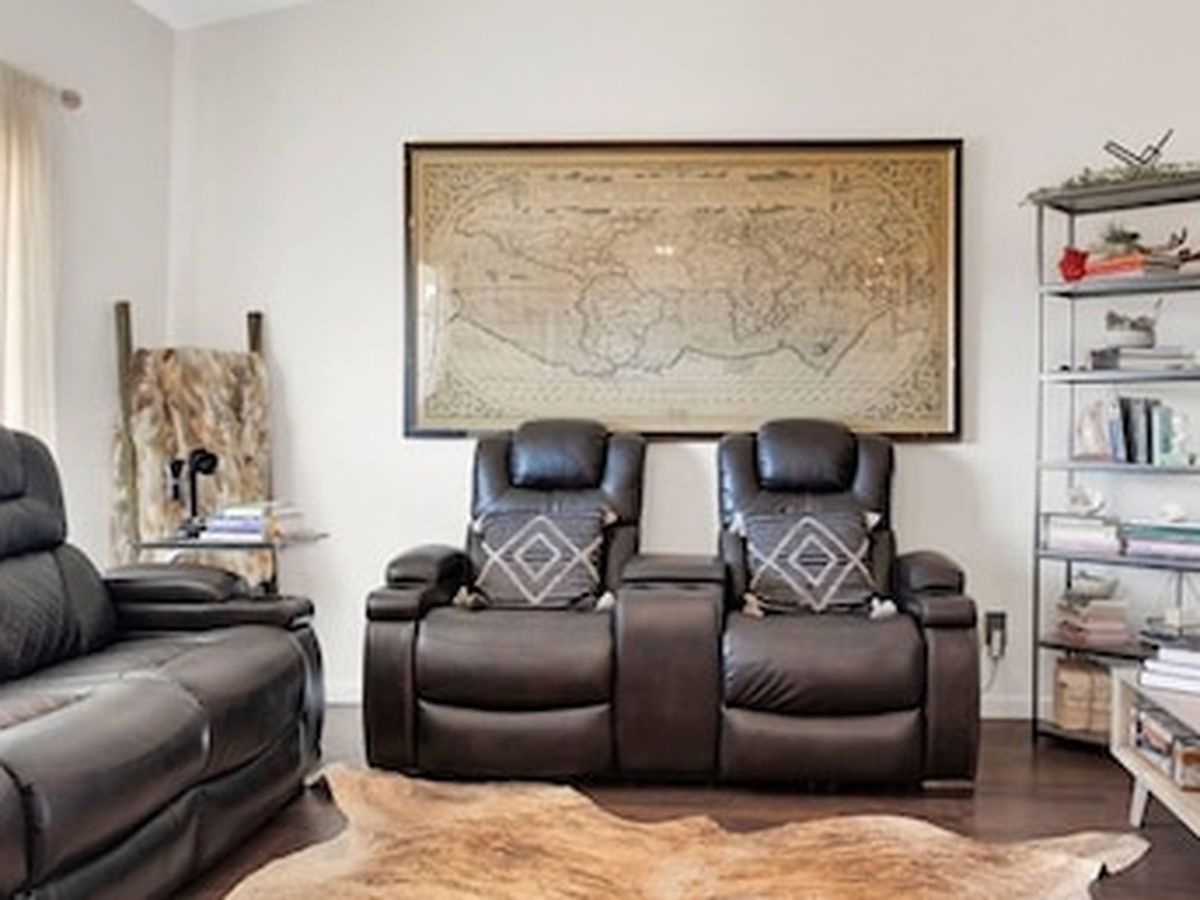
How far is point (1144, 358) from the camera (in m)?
3.549
